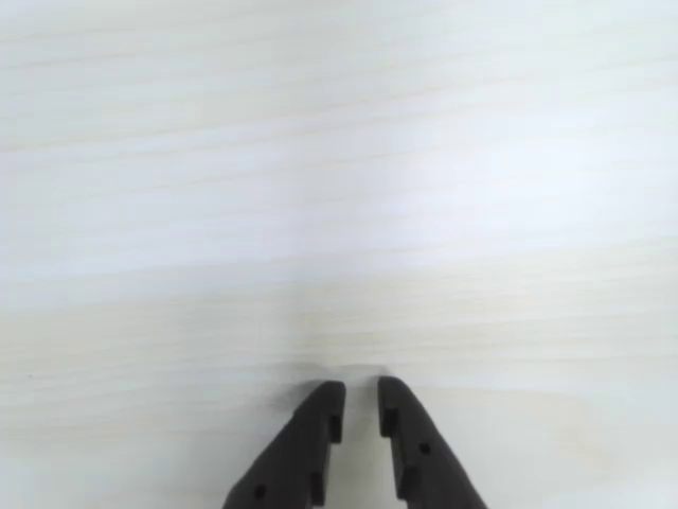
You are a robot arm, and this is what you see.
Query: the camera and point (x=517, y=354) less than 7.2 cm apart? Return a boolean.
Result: false
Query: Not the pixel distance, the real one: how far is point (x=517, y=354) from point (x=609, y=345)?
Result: approx. 2.9 cm
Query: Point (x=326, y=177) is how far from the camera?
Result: approx. 12.1 cm
